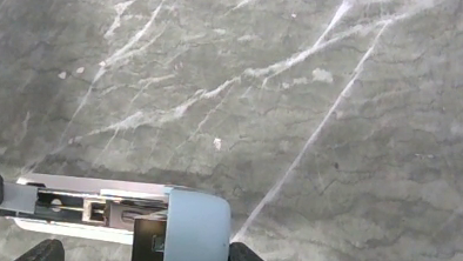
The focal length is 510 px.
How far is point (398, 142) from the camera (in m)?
0.21
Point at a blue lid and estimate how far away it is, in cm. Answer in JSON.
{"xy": [195, 242], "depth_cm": 12.2}
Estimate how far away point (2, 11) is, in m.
0.29
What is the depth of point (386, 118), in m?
0.21
